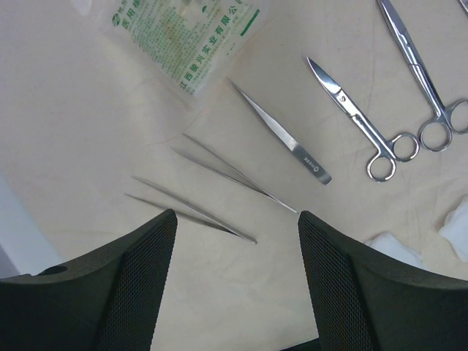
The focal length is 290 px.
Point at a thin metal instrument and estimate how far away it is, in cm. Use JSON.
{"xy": [300, 153], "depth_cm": 25.6}
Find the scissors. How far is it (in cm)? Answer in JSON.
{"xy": [385, 146], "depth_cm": 25.7}
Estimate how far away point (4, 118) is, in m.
0.239
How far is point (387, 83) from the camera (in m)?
0.240
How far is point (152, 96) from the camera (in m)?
0.237
